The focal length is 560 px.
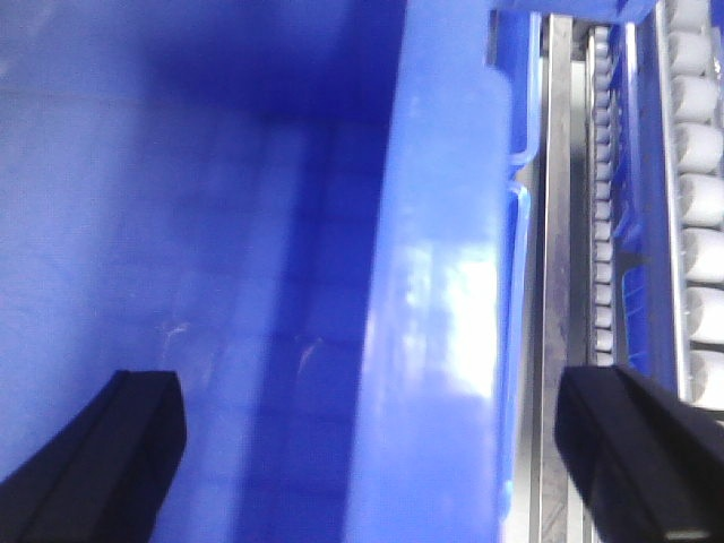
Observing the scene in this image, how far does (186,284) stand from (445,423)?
0.20 metres

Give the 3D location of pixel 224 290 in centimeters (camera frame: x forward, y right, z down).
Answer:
(26.5, -6.5, 1.8)

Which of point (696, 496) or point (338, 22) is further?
point (338, 22)

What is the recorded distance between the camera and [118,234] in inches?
10.86

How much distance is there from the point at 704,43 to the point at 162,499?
1.320 feet

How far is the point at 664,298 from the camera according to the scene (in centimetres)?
31.5

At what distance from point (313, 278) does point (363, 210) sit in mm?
43

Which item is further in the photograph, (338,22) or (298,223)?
(298,223)

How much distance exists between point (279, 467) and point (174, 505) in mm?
70

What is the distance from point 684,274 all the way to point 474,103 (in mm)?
257

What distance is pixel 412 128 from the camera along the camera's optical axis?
11.7 centimetres

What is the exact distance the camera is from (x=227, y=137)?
0.947ft

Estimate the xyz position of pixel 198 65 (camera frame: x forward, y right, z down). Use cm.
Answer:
(27.1, -7.9, -9.0)

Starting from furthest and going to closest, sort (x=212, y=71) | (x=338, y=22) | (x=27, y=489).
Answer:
(x=212, y=71) → (x=338, y=22) → (x=27, y=489)

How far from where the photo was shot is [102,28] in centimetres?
26.0

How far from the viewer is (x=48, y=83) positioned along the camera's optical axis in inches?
12.53

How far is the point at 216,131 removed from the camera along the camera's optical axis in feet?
0.95

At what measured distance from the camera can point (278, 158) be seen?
0.28 metres

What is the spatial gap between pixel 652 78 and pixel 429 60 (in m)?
0.31

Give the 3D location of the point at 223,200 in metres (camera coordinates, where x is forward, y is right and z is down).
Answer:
(0.280, -0.069, -0.025)

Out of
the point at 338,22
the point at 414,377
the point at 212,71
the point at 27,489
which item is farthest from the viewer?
the point at 212,71

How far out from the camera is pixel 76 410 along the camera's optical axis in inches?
11.05
